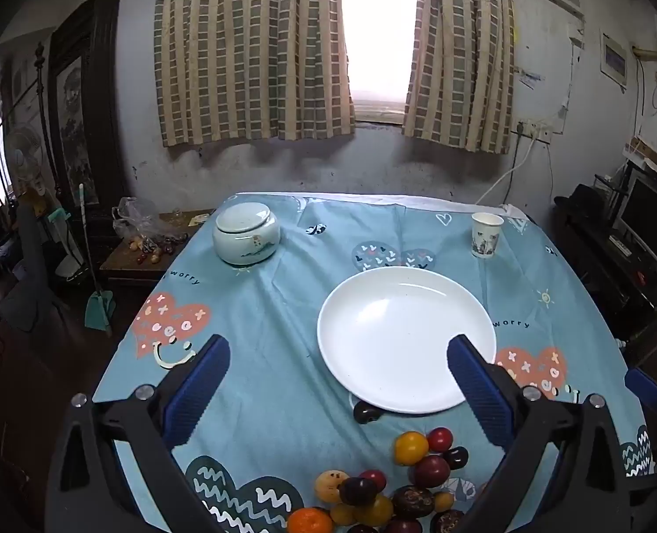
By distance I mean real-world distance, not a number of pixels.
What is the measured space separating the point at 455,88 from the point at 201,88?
3.245 feet

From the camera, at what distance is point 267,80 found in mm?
817

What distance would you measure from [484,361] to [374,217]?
56.7cm

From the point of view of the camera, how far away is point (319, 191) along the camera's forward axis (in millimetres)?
1207

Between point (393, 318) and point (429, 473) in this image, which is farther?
point (393, 318)

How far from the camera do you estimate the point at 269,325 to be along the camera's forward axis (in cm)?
39.6

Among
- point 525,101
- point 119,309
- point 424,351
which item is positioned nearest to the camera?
point 424,351

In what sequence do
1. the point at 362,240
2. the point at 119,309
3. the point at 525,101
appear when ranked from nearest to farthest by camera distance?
the point at 362,240
the point at 525,101
the point at 119,309

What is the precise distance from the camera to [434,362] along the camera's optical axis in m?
0.33

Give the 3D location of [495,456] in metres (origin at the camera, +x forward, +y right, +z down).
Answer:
(0.221, 0.201, 0.236)

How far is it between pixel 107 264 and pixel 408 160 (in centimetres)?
146.6

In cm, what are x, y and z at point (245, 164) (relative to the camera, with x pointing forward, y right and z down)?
(114.6, -38.7, -46.9)

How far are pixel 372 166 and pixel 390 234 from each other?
649 millimetres

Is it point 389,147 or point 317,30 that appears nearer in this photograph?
point 317,30

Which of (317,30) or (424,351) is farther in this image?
(317,30)

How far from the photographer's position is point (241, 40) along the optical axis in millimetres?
763

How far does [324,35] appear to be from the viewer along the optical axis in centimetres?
68.6

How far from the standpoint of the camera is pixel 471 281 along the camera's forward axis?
459 mm

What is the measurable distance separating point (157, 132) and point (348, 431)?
1.47m

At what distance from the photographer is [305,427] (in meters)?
0.28

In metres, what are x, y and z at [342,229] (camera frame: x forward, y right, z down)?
(0.592, 0.031, -0.082)

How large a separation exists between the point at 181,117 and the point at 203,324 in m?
1.05

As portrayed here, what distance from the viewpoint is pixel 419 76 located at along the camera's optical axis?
74.7 centimetres
